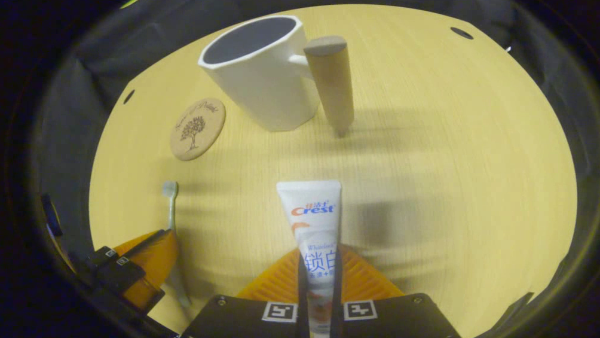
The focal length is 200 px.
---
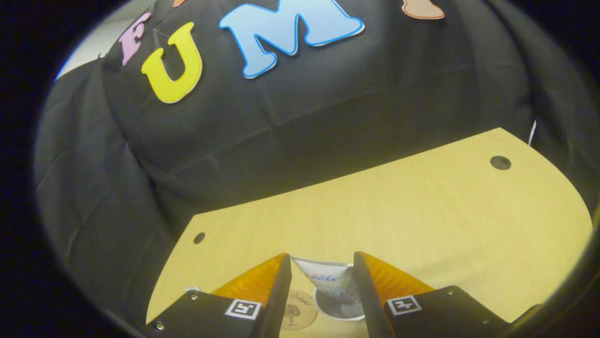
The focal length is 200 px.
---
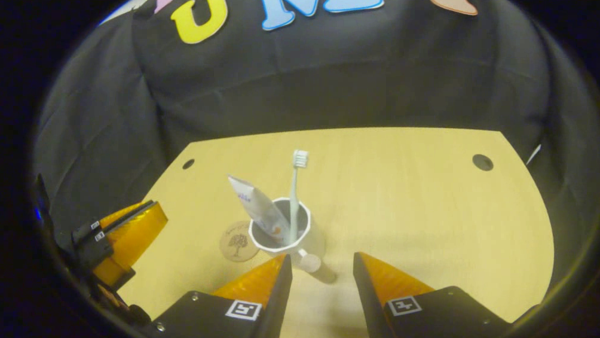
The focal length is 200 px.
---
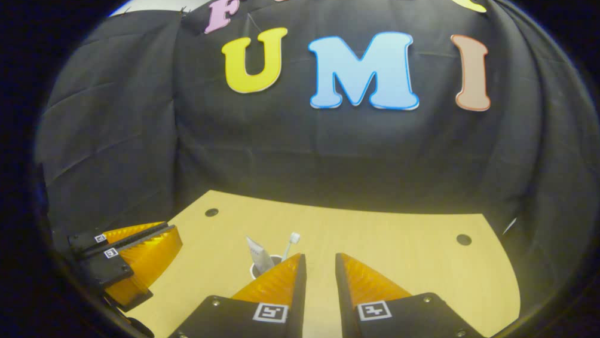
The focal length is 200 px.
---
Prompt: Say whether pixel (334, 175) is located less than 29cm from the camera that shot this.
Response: No.

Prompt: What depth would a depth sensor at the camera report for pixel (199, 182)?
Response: 98.5cm.

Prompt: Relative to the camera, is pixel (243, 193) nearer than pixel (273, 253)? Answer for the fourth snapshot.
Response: No.

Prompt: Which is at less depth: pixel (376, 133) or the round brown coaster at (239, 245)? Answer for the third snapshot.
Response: The round brown coaster at (239, 245).

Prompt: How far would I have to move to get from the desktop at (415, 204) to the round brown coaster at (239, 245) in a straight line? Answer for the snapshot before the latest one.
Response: 28.5cm.

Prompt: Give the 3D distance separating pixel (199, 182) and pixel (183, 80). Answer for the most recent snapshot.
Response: 63.7cm.

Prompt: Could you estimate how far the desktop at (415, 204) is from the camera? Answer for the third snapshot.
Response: 24.9cm.

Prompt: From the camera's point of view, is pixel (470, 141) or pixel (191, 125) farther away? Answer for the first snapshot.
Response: Pixel (191, 125).

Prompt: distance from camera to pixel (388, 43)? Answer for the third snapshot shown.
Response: 35.0cm.

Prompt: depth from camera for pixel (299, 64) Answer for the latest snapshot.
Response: 58.5cm.

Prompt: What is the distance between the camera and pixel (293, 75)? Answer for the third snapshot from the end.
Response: 45.6cm.

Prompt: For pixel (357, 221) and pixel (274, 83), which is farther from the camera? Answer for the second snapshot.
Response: Pixel (274, 83).

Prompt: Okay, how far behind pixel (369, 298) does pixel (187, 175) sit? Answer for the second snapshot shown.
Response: 62.5cm.

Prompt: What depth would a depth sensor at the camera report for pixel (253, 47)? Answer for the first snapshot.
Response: 12.6cm.

